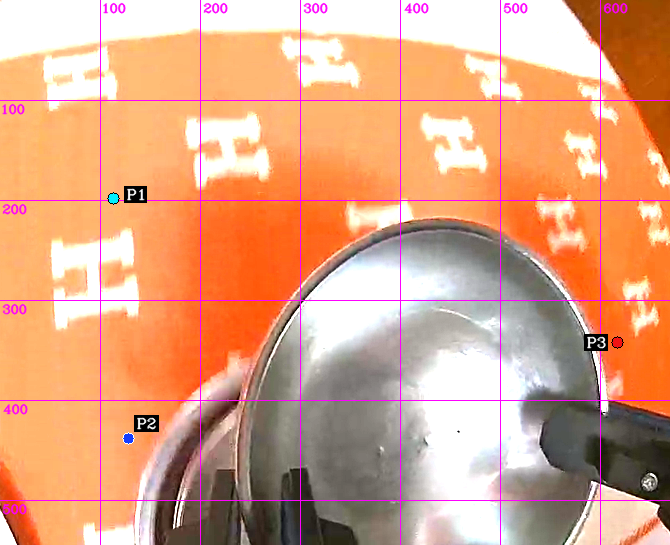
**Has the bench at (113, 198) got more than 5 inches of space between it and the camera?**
Yes

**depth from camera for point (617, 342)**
It's about 14.1 inches away.

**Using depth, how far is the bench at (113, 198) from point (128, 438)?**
My estimate is 5.3 inches.

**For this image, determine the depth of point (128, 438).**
Estimated at 8.4 inches.

